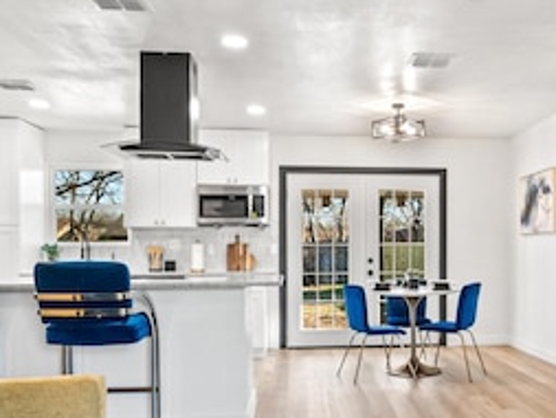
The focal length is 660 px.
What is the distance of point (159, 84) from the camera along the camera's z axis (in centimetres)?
480

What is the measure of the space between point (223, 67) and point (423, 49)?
60.3 inches

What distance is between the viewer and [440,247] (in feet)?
25.2

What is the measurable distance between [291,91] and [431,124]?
6.34 feet

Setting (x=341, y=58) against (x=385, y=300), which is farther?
(x=385, y=300)

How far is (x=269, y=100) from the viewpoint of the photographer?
20.1 feet

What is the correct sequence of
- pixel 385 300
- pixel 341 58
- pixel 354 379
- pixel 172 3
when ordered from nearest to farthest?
pixel 172 3
pixel 341 58
pixel 354 379
pixel 385 300

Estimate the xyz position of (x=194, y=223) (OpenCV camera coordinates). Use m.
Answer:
(-0.86, 0.17, 7.47)

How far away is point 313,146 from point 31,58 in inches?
133

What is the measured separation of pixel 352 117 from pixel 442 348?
2771 millimetres

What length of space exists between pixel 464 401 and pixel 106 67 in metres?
3.65

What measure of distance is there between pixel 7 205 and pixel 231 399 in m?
4.00

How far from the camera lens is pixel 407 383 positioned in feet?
17.8

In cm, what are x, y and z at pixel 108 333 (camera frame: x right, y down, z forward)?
(-87, 67, 369)

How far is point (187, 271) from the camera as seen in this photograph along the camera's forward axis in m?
7.72

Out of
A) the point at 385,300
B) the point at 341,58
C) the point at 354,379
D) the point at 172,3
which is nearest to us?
the point at 172,3

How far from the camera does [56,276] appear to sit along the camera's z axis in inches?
143

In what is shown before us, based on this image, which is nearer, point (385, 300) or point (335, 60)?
point (335, 60)

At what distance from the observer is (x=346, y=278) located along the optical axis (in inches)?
304

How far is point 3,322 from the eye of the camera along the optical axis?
4304mm

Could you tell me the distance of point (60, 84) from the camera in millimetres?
5874

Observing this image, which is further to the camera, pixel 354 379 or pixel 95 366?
pixel 354 379

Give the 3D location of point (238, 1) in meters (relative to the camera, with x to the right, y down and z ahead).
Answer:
(-0.19, -1.14, 3.83)
